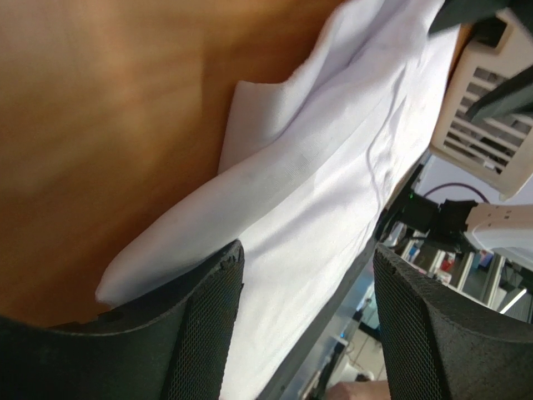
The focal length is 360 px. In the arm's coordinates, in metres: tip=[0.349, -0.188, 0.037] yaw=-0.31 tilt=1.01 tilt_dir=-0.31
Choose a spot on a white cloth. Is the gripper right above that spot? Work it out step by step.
White cloth: at (328, 131)
Going straight down, the gripper lands at: (272, 231)
Gap right in the picture ≈ 0.022 m
Gap up in the picture ≈ 0.045 m
Picture right, in the arm's axes = (cos(yaw), sin(yaw)) = (cos(-0.31), sin(-0.31)) = (0.952, -0.305)
Picture up, in the arm's axes = (-sin(yaw), cos(yaw)) = (0.305, 0.952)
Move = gap right × picture right + gap up × picture up = 0.022 × (0.952, -0.305) + 0.045 × (0.305, 0.952) = (0.035, 0.036) m
New position = tip + move = (0.349, -0.188) + (0.035, 0.036) = (0.384, -0.152) m
Length of the move = √(0.035² + 0.036²) = 0.050 m
Lined up (within 0.02 m)? 0.050 ≥ 0.02, so no
